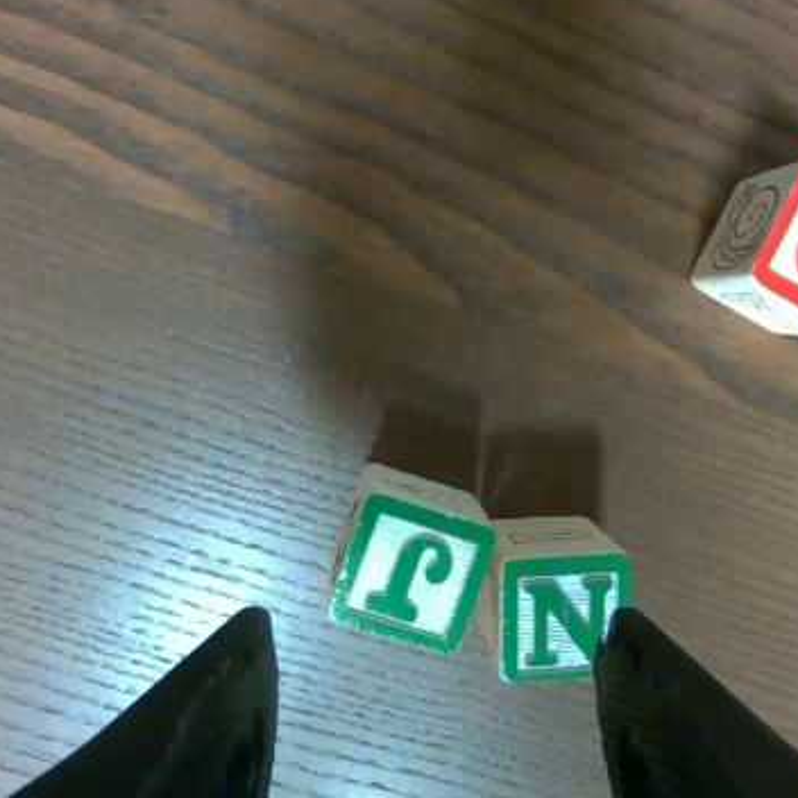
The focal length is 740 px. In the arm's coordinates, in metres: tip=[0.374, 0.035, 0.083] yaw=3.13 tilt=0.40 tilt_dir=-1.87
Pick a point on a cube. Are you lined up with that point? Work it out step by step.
Cube: at (418, 540)
Where the gripper would land: (390, 529)
Error right in the picture ≈ 0.006 m
Error up in the picture ≈ -0.003 m
Picture right, in the arm's axes = (cos(yaw), sin(yaw)) = (cos(3.13), sin(3.13)) = (-1.000, 0.012)
Picture up, in the arm's axes = (-sin(yaw), cos(yaw)) = (-0.012, -1.000)
Move = error right × picture right + error up × picture up = 0.006 × (-1.000, 0.012) + (-0.003) × (-0.012, -1.000) = (-0.006, 0.003) m
Target = tip + move = (0.374, 0.035) + (-0.006, 0.003) = (0.368, 0.038) m
Length of the move = √((-0.006)² + 0.003²) = 0.007 m
Lined up (within 0.02 m)? 0.007 < 0.02, so yes
